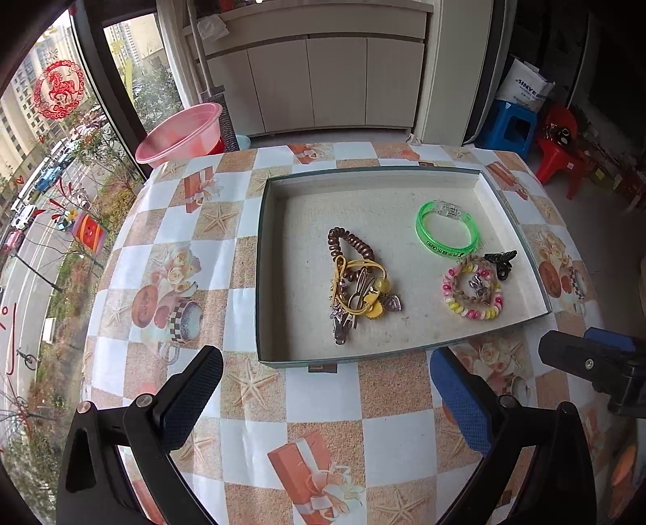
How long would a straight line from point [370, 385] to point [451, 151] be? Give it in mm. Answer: Around 391 mm.
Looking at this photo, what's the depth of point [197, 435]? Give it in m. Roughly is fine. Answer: Around 0.18 m.
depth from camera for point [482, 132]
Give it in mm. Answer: Around 1105 mm.
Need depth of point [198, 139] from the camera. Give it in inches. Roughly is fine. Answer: Around 27 in.
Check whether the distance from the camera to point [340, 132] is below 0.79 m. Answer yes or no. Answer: No.
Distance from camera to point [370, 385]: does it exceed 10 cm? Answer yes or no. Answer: Yes.
